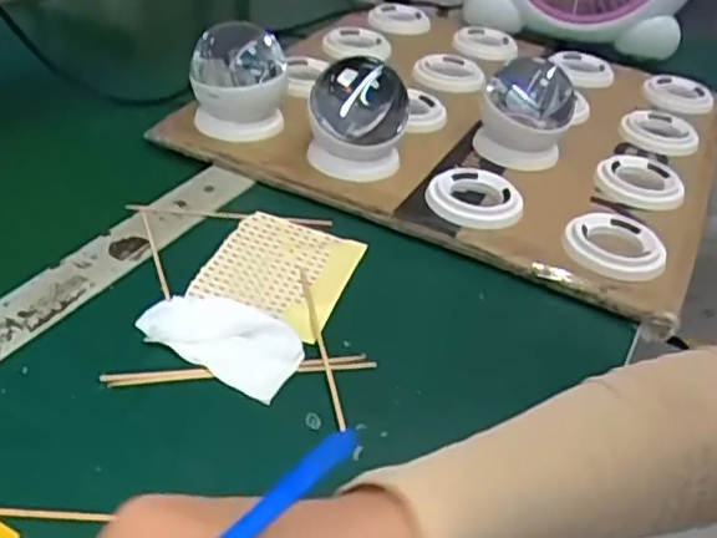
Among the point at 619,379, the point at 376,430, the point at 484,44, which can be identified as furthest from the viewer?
the point at 484,44

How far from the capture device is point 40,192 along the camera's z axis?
68.4cm

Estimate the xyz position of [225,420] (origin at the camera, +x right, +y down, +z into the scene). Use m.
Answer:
(-0.071, 0.081, 0.410)

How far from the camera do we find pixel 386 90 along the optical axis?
597 millimetres

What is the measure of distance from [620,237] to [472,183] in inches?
4.85

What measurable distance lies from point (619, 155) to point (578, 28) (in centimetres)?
41.1

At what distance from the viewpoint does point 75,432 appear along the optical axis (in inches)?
15.26

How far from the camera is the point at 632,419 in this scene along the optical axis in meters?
0.288

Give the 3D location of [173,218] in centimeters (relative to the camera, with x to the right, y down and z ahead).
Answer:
(-13.4, -3.7, 55.5)

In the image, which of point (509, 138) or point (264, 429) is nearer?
point (264, 429)

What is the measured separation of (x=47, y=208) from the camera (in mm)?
689

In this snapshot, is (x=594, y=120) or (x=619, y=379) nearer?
(x=619, y=379)

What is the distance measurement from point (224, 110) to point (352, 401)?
1.023ft

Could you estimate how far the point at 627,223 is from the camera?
1.900ft

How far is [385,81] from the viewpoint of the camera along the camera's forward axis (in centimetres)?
61.0

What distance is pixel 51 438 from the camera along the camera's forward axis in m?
0.381

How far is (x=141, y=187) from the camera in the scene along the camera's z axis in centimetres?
64.7

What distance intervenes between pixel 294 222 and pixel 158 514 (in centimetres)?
36.9

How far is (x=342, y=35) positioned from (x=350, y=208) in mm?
367

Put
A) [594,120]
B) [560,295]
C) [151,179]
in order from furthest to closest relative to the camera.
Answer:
[594,120], [151,179], [560,295]

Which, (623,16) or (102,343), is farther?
(623,16)

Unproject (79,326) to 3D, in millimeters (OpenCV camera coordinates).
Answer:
(-164, 34, 448)

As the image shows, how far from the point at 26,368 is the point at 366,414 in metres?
0.186
